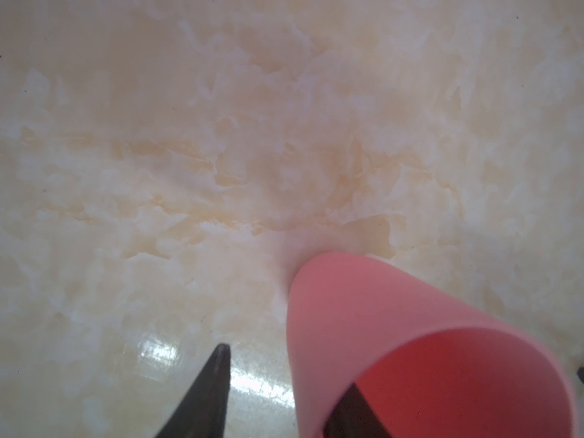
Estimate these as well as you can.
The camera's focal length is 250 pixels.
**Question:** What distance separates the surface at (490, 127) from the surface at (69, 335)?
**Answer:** 30.8cm.

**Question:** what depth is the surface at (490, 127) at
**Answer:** 18.5cm.

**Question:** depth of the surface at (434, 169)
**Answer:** 18.0cm.

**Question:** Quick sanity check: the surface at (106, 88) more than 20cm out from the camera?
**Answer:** No.

